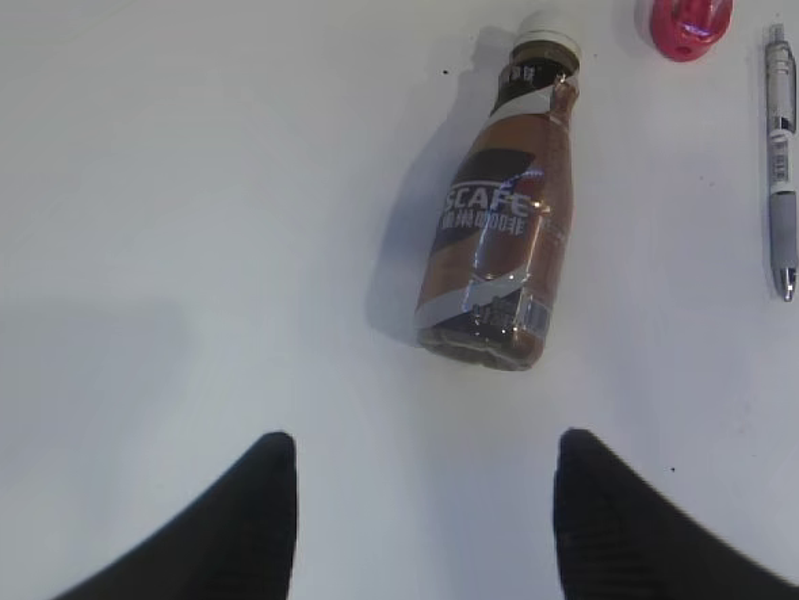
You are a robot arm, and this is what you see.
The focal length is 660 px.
Input: left/right + up/down from the gripper's centerline to the white cap located at x=551, y=26
Output: 2.3 in right / 3.2 in up.
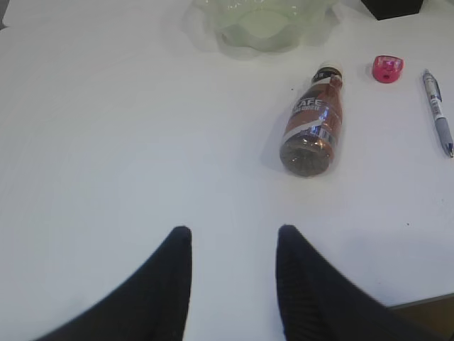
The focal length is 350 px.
Input: left/right + up/down from the gripper's centerline to the pink sharpener located at x=388, y=67
Output: 8.3 in right / 0.7 in up.
